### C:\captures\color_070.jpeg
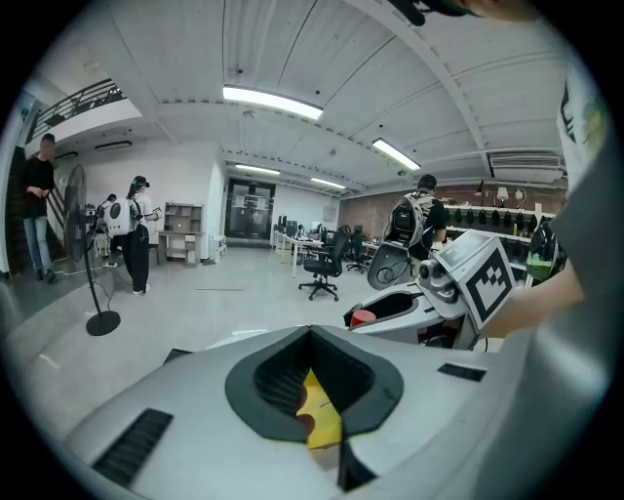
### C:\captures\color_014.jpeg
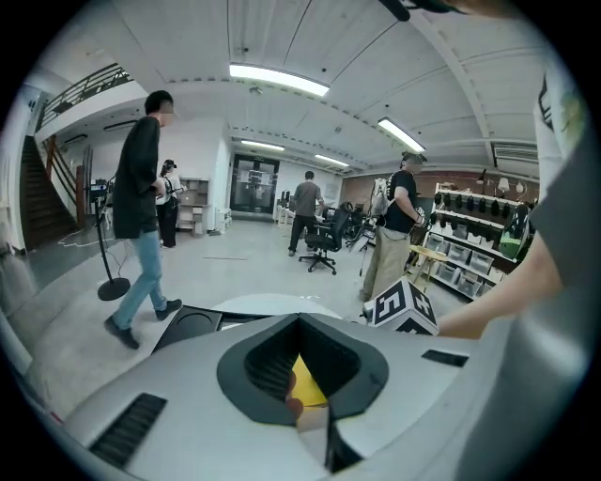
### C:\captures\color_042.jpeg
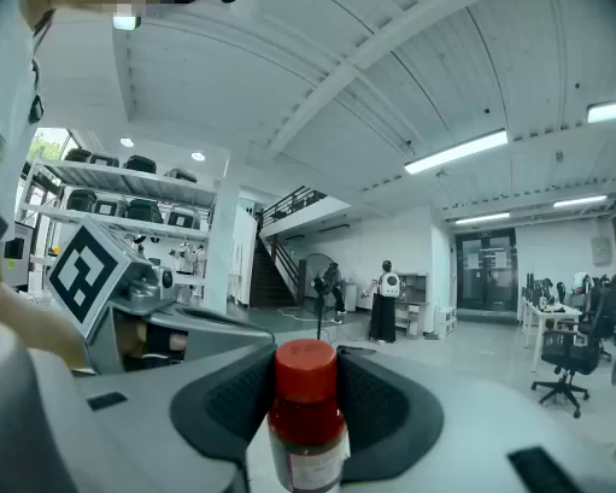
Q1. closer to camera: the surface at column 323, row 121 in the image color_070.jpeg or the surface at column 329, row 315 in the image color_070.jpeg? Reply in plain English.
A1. It looks like the surface at column 329, row 315 in the image color_070.jpeg is nearer.

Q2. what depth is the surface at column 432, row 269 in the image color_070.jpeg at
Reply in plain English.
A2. The depth is 0.14m.

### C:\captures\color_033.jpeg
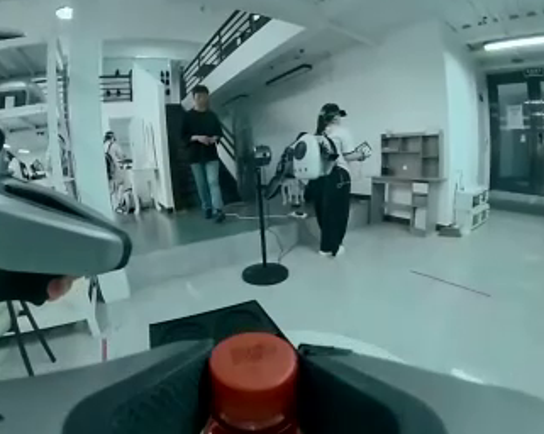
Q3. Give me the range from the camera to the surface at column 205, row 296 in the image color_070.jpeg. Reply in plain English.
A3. 1.74m.

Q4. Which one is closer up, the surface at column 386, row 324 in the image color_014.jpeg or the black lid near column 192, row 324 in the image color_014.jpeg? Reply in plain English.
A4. The closer one is the surface at column 386, row 324 in the image color_014.jpeg.

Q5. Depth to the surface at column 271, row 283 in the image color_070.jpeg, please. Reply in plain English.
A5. Close to 2.57m.

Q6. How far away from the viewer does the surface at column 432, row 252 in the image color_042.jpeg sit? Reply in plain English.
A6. Approximately 3.49m.

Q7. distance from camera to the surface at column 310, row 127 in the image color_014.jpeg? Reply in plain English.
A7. Roughly 2.95m.

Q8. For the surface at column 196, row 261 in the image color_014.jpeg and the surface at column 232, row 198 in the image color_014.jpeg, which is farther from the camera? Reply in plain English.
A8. That's the surface at column 232, row 198 in the image color_014.jpeg.

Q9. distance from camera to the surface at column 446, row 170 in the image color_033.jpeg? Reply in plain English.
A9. Somewhere near 3.03m.

